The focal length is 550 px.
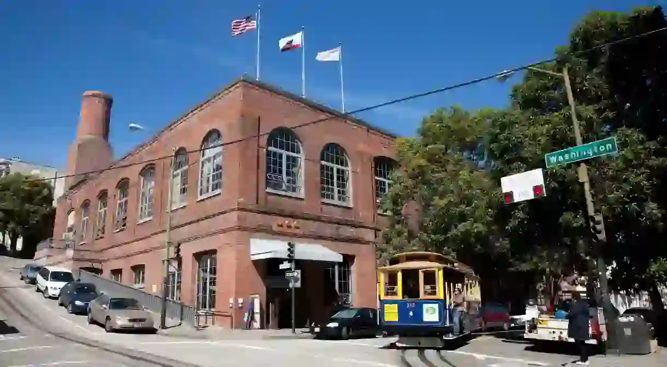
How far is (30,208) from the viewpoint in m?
65.5

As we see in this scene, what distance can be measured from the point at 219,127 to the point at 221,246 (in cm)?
649

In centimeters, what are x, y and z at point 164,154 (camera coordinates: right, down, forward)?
(-1060, -182, 3453)

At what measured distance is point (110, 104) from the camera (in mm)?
65875

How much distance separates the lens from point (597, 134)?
53.0 feet

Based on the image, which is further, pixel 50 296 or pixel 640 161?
pixel 50 296

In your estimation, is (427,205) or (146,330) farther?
(427,205)

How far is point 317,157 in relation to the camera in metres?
31.1

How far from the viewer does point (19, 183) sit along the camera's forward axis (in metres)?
65.0

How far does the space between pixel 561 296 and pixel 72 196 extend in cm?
4233

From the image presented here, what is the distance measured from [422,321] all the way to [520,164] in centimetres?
549

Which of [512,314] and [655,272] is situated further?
[512,314]

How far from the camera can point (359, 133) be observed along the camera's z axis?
113ft

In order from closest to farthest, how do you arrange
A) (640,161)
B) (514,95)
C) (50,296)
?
(640,161)
(514,95)
(50,296)

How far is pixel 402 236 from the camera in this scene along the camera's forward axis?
3009 centimetres

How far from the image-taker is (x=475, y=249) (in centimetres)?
2633

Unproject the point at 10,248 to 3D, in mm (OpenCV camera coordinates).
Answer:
(-42190, 8488, 71688)

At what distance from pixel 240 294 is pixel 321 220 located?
6775mm

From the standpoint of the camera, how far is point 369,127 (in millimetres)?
35219

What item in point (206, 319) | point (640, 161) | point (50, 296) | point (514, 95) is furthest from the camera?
point (50, 296)

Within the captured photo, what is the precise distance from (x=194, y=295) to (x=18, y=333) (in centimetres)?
964

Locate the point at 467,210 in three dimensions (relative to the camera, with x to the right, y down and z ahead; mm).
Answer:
(5771, 1152, 23625)

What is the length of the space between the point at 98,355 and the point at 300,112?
1908 centimetres
